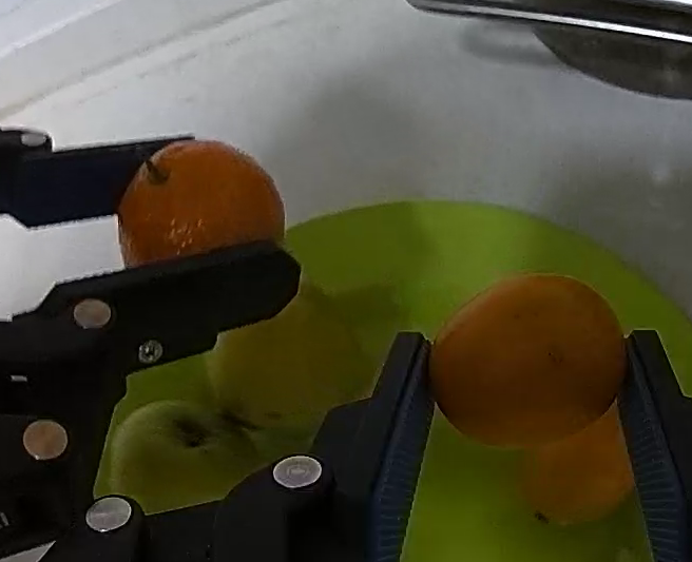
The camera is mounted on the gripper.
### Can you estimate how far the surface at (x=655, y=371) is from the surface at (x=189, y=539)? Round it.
8 cm

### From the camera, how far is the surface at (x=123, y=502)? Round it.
8 cm

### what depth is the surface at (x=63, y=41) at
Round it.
39 cm

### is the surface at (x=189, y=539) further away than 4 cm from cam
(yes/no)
yes

